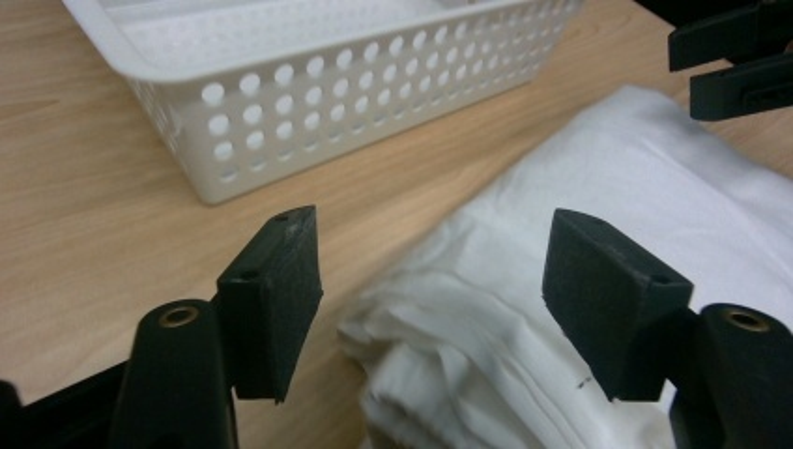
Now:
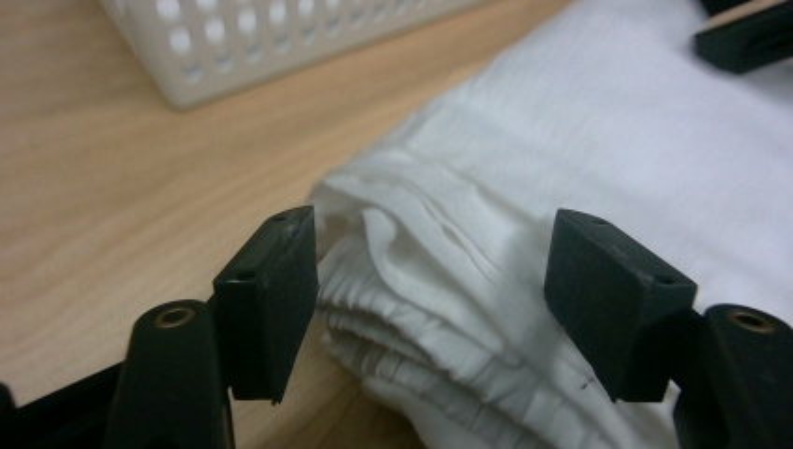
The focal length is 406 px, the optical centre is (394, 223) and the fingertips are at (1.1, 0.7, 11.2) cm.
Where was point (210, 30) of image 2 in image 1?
[250, 138]
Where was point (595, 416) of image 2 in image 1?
out of view
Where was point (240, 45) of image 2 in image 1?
[274, 148]
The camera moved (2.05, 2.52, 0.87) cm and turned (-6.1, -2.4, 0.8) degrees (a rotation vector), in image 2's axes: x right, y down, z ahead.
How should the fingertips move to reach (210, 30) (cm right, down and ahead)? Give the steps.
In image 1: (250, 138)
Lens distortion: small
Corrected for the turn = (250, 138) rotated by (6.1, 2.4, -0.8) degrees = (264, 95)
Disparity in y = 95 - 30 = 65 px
Pixels from centre = 95 - 223 = -128 px
Depth = (focal length × move down - pixels from centre × move ahead) / disparity = (406 × 2.52 - (-128) × 0.87) / 65 = (1023.12 - (-111.36)) / 65 = 1134.48 / 65 = 17.5 cm
Right of the camera ≈ -8.0 cm
Down from the camera ≈ -8.4 cm
Offset = (right, down, depth) - fingertips = (-8.0, -8.4, 17.5) - (1.1, 0.7, 11.2) = (-9.1, -9.1, 6.3) cm
Would closing now pinch that exact spot? no
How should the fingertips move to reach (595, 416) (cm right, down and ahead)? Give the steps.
In image 1: out of view, so can't triangulate
Estimated depth ≈ 8.8 cm
Right of the camera = (x - centre x) × depth / focal length = (595 - 394) × 8.8 / 406 = 4.4 cm
Down from the camera = (y - centre y) × depth / focal length = (416 - 223) × 8.8 / 406 = 4.2 cm
Offset = (right, down, depth) - fingertips = (4.4, 4.2, 8.8) - (1.1, 0.7, 11.2) = (3.3, 3.5, -2.4) cm
Would closing now pinch that exact spot? no
